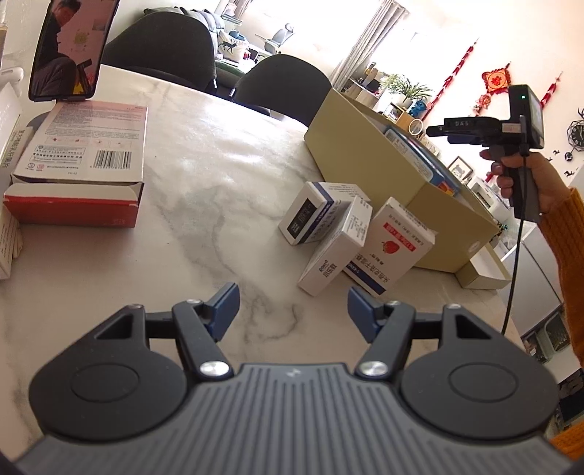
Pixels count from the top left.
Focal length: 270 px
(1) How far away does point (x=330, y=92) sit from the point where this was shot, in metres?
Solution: Around 0.423 metres
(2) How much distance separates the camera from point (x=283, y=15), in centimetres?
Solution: Around 356.8 centimetres
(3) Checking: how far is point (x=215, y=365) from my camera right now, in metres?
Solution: Around 0.061 metres
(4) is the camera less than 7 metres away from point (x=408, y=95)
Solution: Yes
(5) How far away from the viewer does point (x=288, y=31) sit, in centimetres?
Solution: Around 358.9 centimetres
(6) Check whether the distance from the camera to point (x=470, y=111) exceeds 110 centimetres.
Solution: Yes
